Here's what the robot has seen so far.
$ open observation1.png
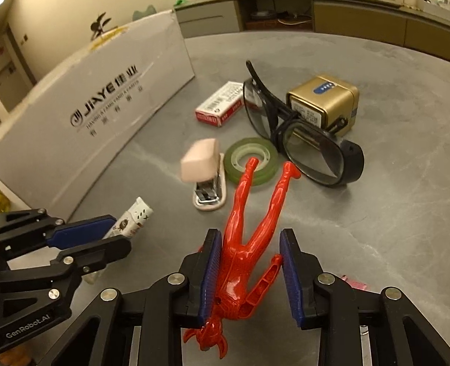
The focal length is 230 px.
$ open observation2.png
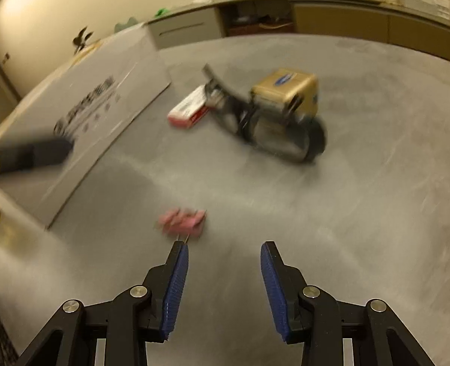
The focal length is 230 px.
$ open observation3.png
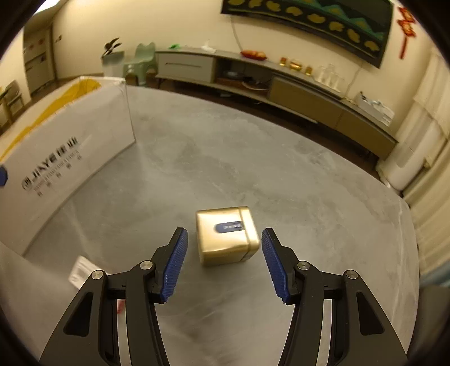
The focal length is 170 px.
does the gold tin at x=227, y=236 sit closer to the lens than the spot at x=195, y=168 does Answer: Yes
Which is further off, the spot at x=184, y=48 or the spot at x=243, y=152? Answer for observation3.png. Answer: spot at x=184, y=48
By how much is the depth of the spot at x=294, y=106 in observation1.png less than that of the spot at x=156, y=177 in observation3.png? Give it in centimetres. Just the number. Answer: 6
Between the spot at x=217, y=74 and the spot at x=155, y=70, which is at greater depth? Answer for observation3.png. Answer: spot at x=155, y=70
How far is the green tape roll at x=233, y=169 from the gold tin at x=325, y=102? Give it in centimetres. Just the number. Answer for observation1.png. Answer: 9
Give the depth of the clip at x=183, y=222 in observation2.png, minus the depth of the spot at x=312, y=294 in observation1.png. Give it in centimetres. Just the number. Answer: 11
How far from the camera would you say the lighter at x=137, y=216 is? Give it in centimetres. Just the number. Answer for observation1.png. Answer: 16
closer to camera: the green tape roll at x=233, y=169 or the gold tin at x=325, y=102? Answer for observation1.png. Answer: gold tin
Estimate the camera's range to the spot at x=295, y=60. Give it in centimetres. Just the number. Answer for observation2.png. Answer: 32
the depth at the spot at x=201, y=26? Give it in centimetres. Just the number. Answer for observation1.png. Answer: 136
